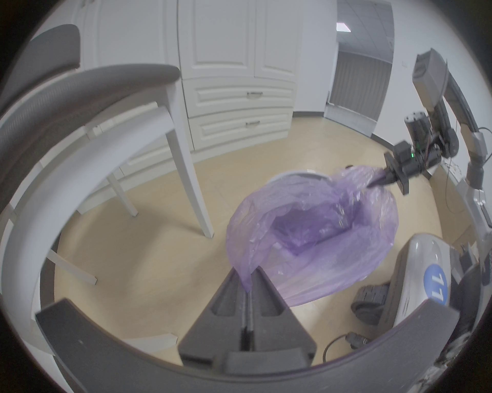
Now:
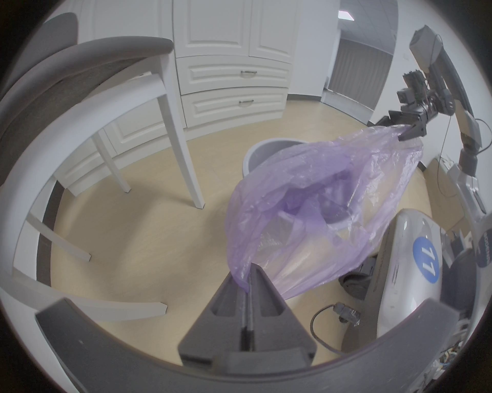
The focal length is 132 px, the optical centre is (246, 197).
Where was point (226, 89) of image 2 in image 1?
[233, 111]
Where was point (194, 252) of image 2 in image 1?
[204, 284]
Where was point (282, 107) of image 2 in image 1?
[287, 126]
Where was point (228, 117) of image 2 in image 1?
[235, 139]
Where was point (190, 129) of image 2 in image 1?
[197, 152]
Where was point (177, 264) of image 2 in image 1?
[187, 296]
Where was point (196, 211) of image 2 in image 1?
[206, 241]
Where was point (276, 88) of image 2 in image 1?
[281, 108]
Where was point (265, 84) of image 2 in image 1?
[271, 104]
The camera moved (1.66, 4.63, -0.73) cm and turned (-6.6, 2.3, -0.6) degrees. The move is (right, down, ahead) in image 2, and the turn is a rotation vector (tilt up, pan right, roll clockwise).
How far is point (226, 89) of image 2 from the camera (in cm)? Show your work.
Match in image 1: (233, 111)
Lens distortion: too large to triangulate
Depth ≈ 60.6 cm
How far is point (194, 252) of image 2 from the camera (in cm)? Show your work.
Match in image 1: (204, 284)
Lens distortion: too large to triangulate
Depth ≈ 34.7 cm
